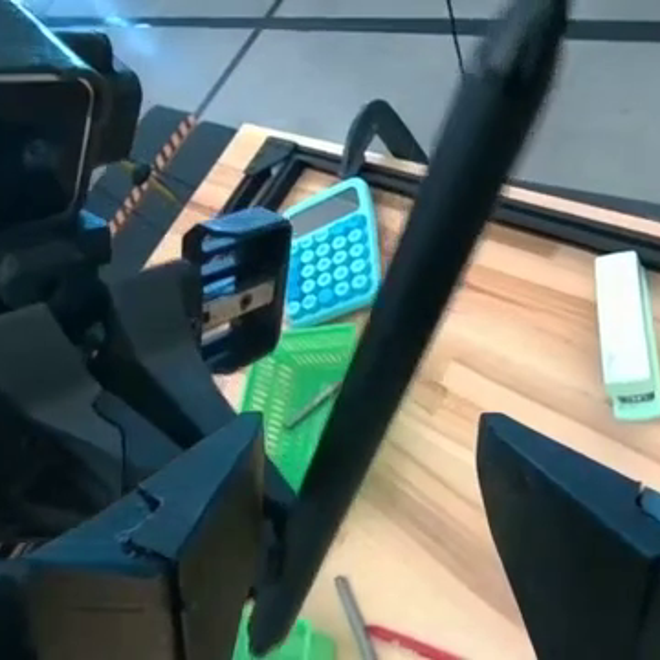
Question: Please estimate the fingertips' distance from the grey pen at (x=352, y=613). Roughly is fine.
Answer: 16 inches

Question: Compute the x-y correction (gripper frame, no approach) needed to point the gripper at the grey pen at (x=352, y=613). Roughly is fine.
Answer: right: 1 inch; down: 12 inches

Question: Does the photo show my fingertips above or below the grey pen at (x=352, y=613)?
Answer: above

